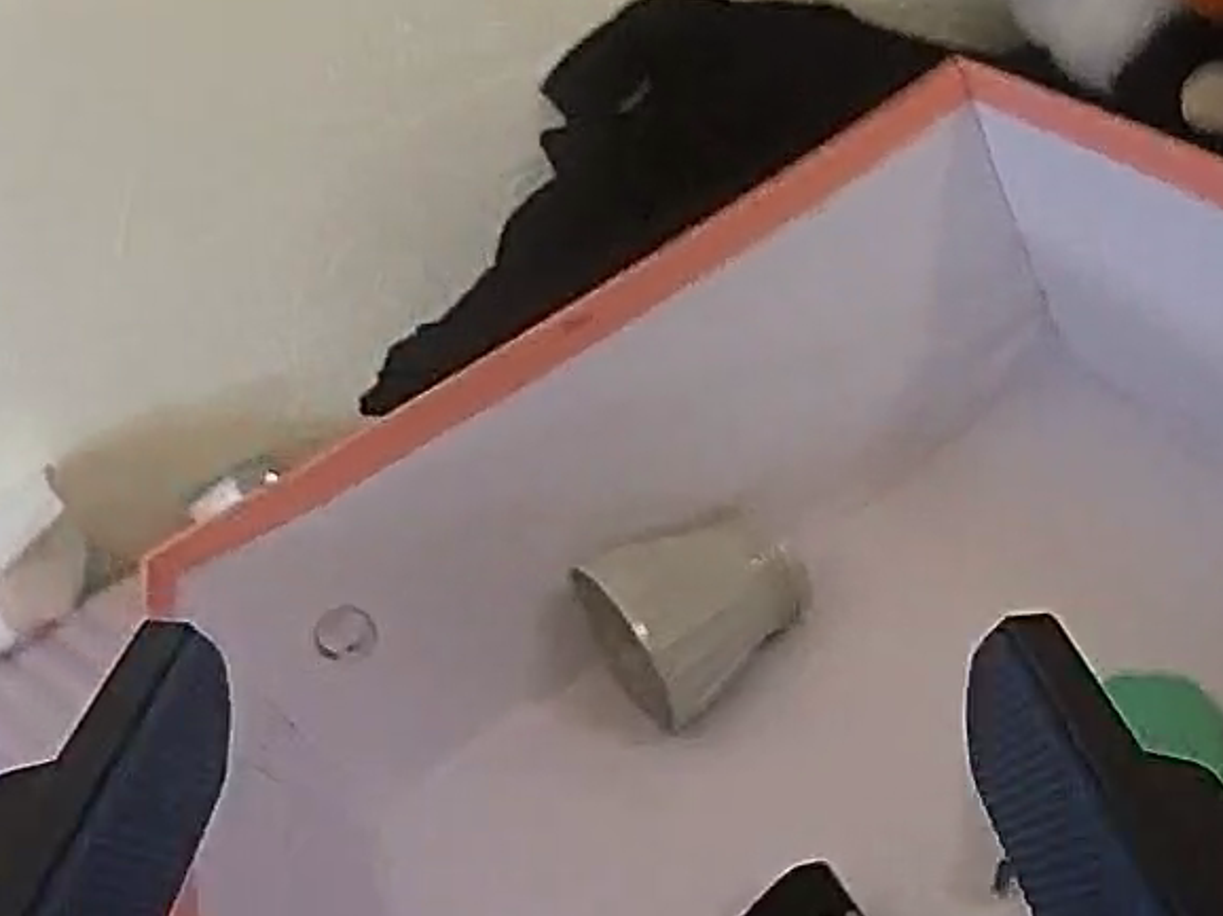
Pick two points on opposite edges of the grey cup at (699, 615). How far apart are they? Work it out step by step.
Physical size ≈ 5.4 cm
Endpoints: (626, 542), (749, 665)
Apparent size = √((749 - 626)² + (665 - 542)²) = 174 px
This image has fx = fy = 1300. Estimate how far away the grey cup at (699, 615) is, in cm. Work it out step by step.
Distance from the camera = focal length · physical size / apparent size = 1300 · 5.4 / 174 = 40.3 cm
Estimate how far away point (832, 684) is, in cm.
39.0
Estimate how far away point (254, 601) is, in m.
0.394
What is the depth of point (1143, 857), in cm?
7.7
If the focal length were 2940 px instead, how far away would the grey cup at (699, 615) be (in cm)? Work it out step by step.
Distance from the camera = focal length · physical size / apparent size = 2940 · 5.4 / 174 = 91.2 cm
